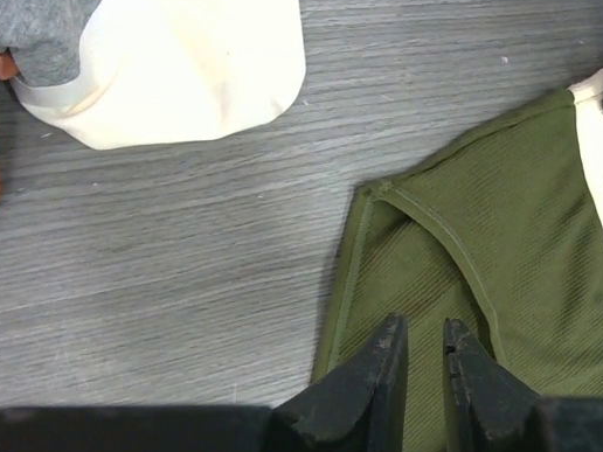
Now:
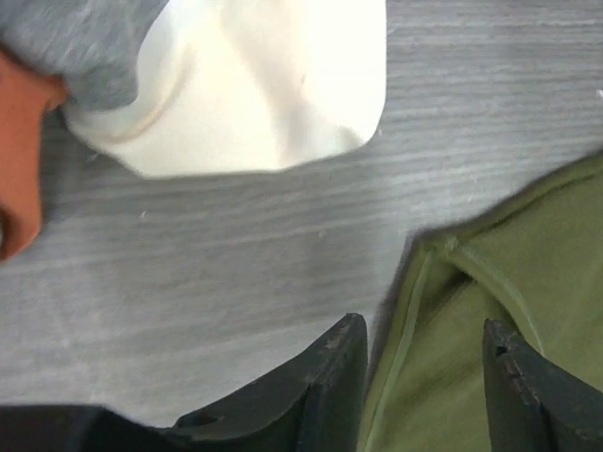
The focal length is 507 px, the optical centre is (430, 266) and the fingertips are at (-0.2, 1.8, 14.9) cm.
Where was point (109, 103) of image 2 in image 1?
[54, 78]
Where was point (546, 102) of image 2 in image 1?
[455, 69]
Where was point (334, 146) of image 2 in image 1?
[265, 116]
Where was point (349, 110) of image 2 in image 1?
[272, 80]
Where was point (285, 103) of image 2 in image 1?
[216, 78]
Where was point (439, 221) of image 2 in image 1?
[371, 177]
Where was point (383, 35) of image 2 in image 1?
[299, 17]
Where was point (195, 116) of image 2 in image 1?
[137, 92]
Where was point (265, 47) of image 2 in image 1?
[195, 27]
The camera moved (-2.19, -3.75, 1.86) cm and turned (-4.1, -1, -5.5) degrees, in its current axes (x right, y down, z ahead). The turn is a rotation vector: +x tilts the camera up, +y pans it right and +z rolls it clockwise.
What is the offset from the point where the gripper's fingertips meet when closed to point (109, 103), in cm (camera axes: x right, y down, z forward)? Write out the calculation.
Match in image 1: (54, 78)
Lens distortion: small
With the camera's turn undone = (54, 78) rotated by (4.1, 1, 5.5) degrees = (77, 2)
Shift in y = 2 - 103 = -101 px
Pixels from centre = 2 - 266 = -264 px
Depth = (focal length * move down - pixels from centre * move ahead) / shift = (507 * (-3.75) - (-264) * 1.86) / (-101) = (-1901.25 - (-491.04)) / (-101) = -1410.21 / (-101) = 14.0 cm
Right of the camera ~ -9.0 cm
Down from the camera ~ -4.6 cm
Offset = (right, down, depth) - fingertips = (-9.0, -4.6, 14.0) - (-0.2, 1.8, 14.9) = (-8.8, -6.4, -0.9) cm
Between the fingers? no
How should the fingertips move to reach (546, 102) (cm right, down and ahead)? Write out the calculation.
Match in image 1: (455, 69)
Lens distortion: small
With the camera's turn undone = (455, 69) rotated by (4.1, 1, 5.5) degrees = (486, 30)
Shift in y = 30 - 102 = -72 px
Pixels from centre = 30 - 266 = -236 px
Depth = (focal length * move down - pixels from centre * move ahead) / shift = (507 * (-3.75) - (-236) * 1.86) / (-72) = (-1901.25 - (-438.96)) / (-72) = -1462.29 / (-72) = 20.3 cm
Right of the camera = (x - centre x) * depth / focal length = (546 - 430) * 20.3 / 507 = 4.6 cm
Down from the camera = (y - centre y) * depth / focal length = (102 - 266) * 20.3 / 507 = -6.6 cm
Offset = (right, down, depth) - fingertips = (4.6, -6.6, 20.3) - (-0.2, 1.8, 14.9) = (4.8, -8.4, 5.4) cm
Between the fingers? no
